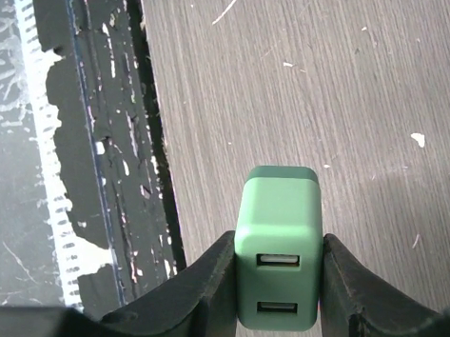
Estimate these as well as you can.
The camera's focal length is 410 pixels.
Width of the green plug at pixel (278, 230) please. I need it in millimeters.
24 mm
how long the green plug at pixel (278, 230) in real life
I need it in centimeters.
5.3 cm
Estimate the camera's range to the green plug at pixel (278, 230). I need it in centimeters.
11.6 cm
